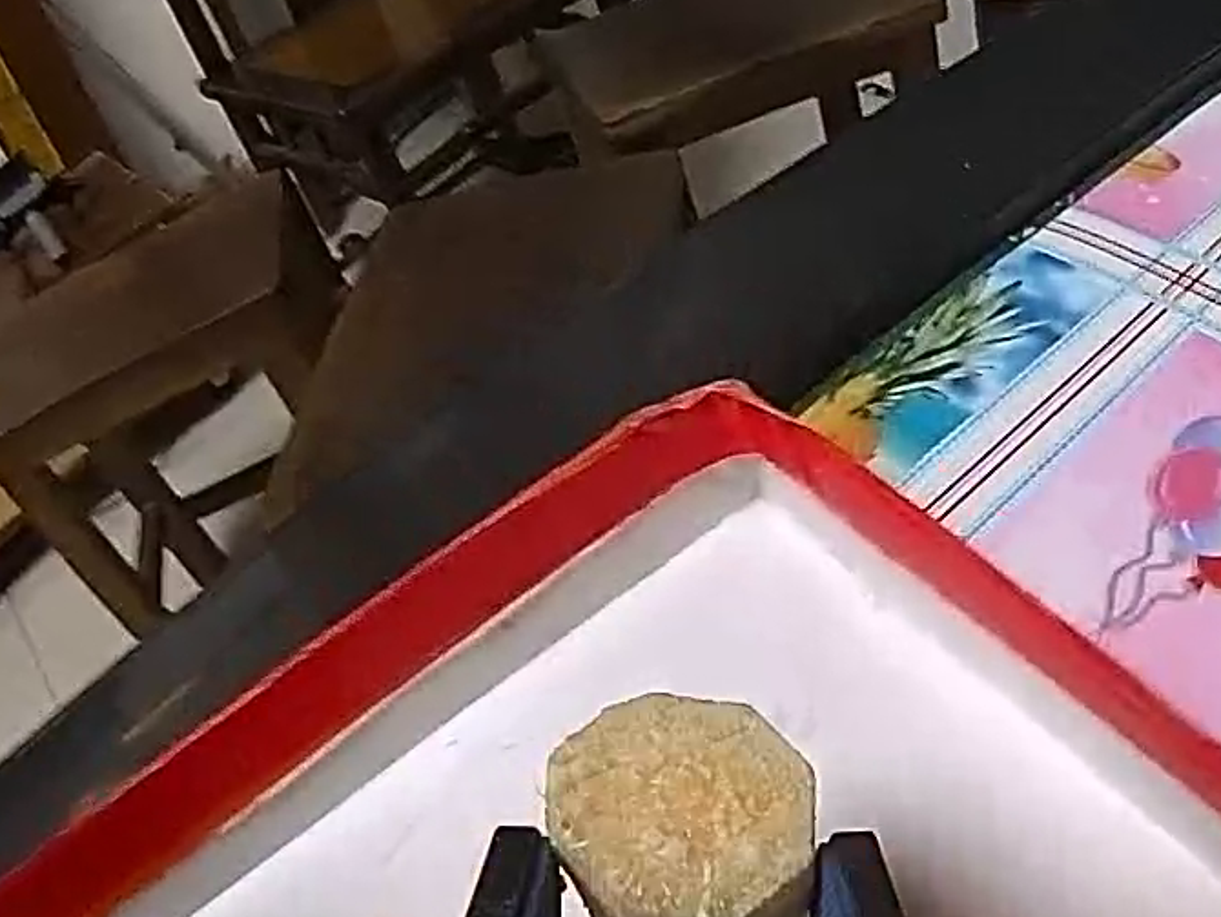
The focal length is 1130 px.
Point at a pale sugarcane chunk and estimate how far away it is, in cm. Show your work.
Pixel: (682, 813)
Edges: (564, 861), (811, 861)
Span in pixels = 811 - 564 = 247 px
Physical span ≈ 2.7 cm
Depth = focal length · physical span / span in pixels = 1130 · 2.7 / 247 = 12.4 cm
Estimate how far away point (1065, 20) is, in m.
0.336
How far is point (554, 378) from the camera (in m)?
0.273
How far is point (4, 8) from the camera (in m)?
1.347
